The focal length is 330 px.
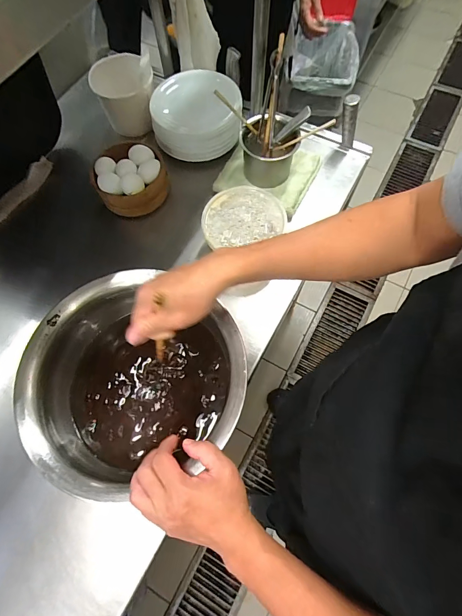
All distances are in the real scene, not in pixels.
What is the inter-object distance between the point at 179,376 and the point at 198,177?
17.11 inches

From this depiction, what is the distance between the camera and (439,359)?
238 mm

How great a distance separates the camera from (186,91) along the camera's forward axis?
674 millimetres

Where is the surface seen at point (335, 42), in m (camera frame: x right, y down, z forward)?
(0.456, -1.157, 1.444)

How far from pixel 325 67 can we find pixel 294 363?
1.377m

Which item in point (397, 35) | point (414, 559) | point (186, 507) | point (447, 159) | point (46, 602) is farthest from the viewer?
point (397, 35)

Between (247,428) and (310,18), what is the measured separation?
1.365 metres

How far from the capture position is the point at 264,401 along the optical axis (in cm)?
135.2

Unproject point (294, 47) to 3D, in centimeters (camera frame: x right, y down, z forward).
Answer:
(25.6, -104.3, 132.3)

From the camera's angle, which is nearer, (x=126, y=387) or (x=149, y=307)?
(x=149, y=307)

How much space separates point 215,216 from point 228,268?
9.73 inches

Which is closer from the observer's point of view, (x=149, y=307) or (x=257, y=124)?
(x=149, y=307)

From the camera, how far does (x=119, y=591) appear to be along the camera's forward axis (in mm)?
470

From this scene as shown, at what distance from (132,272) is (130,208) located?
24.5cm

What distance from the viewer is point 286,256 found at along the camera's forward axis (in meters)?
0.375

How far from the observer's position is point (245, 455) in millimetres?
1317

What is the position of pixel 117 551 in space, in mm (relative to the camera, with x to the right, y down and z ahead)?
(-169, 362, 493)

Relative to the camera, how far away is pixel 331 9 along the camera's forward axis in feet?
4.565

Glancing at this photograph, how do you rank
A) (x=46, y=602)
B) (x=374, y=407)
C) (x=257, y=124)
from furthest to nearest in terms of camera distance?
1. (x=257, y=124)
2. (x=46, y=602)
3. (x=374, y=407)

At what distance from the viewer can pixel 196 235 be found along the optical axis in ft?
2.257

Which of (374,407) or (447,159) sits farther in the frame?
(447,159)

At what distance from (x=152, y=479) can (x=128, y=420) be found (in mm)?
154

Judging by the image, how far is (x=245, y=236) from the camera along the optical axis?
572mm
